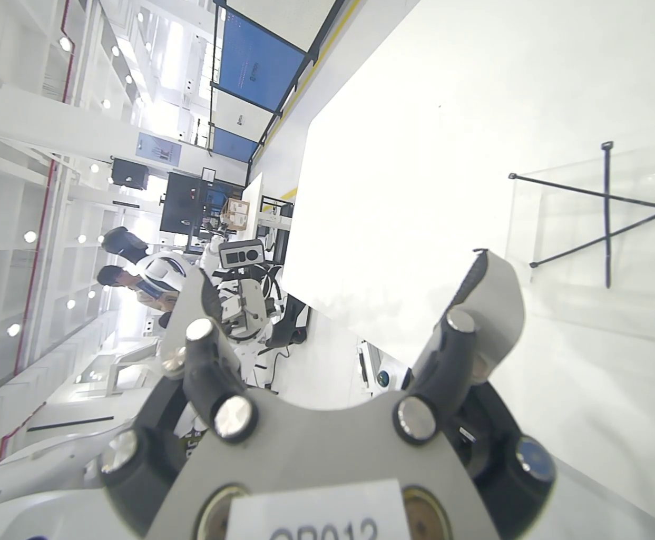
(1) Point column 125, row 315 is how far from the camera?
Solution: 4.74 m
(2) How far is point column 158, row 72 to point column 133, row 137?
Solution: 1.73 m
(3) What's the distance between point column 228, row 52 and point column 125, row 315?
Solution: 4.90 m
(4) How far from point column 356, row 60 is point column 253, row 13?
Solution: 1.28 m
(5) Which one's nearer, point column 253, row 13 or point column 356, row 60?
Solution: point column 356, row 60
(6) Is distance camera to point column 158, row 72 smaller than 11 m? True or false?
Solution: true
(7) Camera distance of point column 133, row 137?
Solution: 4.61 m
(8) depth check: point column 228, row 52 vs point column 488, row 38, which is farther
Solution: point column 228, row 52
